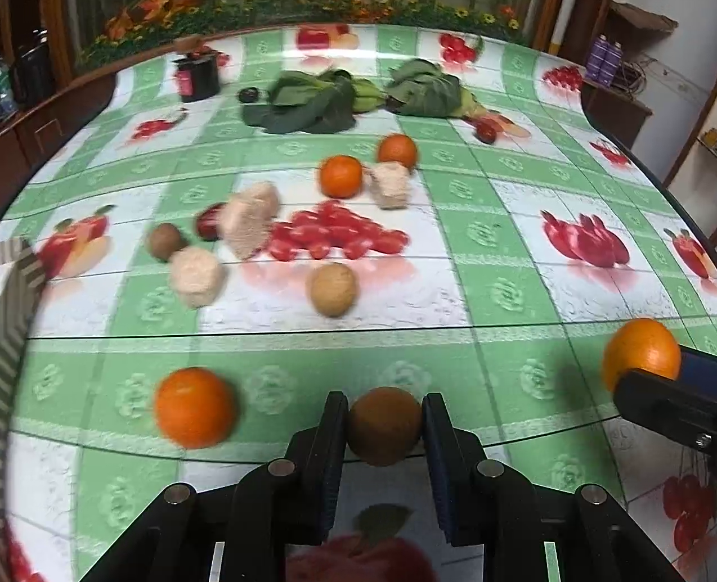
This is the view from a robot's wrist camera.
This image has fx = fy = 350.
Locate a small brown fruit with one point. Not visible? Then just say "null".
x=165, y=240

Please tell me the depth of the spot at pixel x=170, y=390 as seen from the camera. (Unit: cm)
Depth: 11.1 cm.

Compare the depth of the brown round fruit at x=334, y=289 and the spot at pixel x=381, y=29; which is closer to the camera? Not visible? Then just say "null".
That's the brown round fruit at x=334, y=289.

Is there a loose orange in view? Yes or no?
yes

